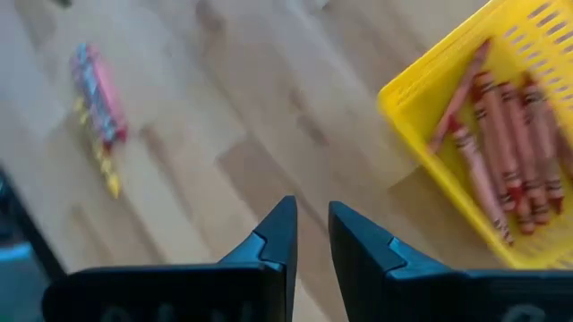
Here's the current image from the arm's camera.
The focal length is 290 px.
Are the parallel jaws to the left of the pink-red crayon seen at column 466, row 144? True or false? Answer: true
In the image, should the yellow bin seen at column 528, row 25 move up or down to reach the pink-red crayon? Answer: down
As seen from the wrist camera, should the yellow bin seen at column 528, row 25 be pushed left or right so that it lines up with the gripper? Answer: left
